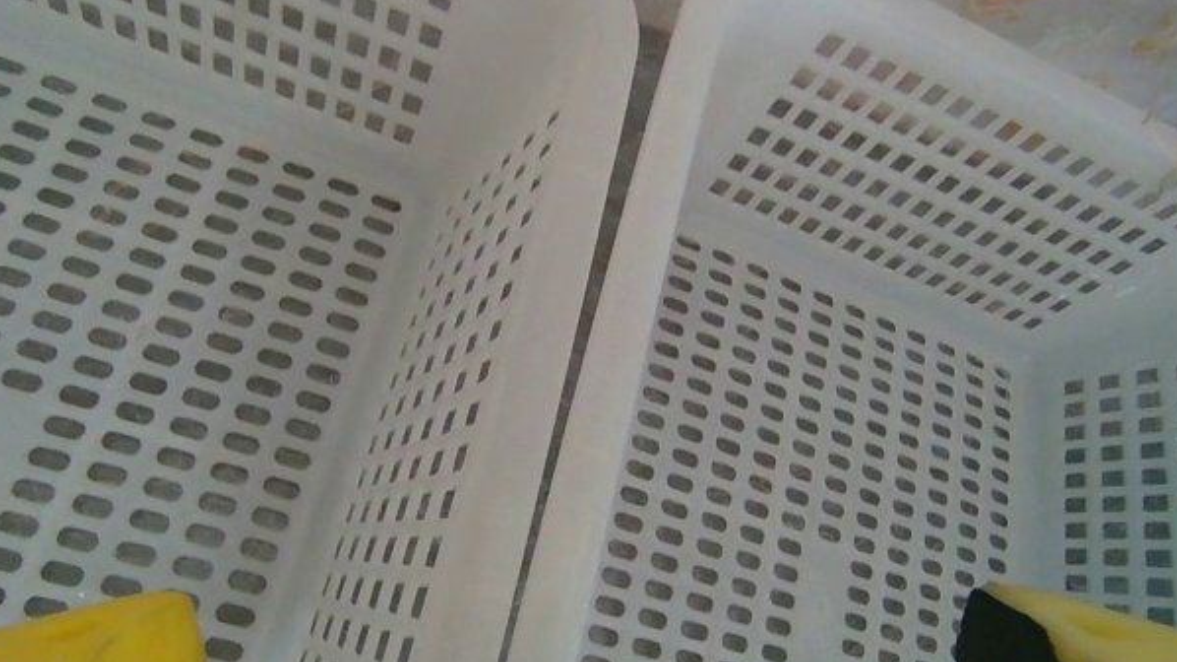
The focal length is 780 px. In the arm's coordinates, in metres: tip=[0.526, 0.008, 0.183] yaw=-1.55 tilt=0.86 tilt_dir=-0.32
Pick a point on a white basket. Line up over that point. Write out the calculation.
White basket: pixel (284, 121)
Going straight down, the gripper lands at: (460, 625)
Error right in the image ≈ -0.050 m
Error up in the image ≈ 0.163 m
Image right, in the arm's axes = (cos(yaw), sin(yaw)) = (cos(-1.55), sin(-1.55)) = (0.021, -1.000)
Image up, in the arm's axes = (-sin(yaw), cos(yaw)) = (1.000, 0.021)
Move = error right * image right + error up * image up = -0.050 * (0.021, -1.000) + 0.163 * (1.000, 0.021) = (0.162, 0.053) m
New position = tip + move = (0.526, 0.008) + (0.162, 0.053) = (0.688, 0.061) m
Distance to move = sqrt(0.162^2 + 0.053^2) = 0.170 m
Lined up before the move (within 0.02 m)? 0.170 >= 0.02, so no
